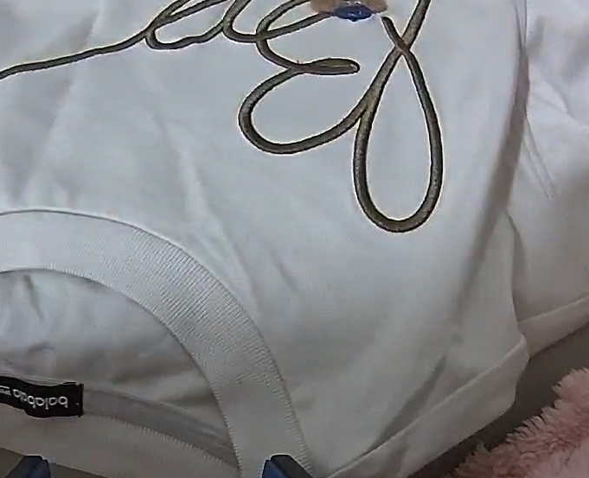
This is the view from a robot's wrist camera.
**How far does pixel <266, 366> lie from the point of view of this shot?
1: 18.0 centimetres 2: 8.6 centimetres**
1

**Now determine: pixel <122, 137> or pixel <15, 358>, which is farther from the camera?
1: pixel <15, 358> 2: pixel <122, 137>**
2

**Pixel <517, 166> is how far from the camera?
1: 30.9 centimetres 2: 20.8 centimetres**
2

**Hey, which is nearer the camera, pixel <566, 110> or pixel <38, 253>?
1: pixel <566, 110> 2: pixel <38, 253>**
2

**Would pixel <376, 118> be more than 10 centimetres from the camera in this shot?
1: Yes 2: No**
1

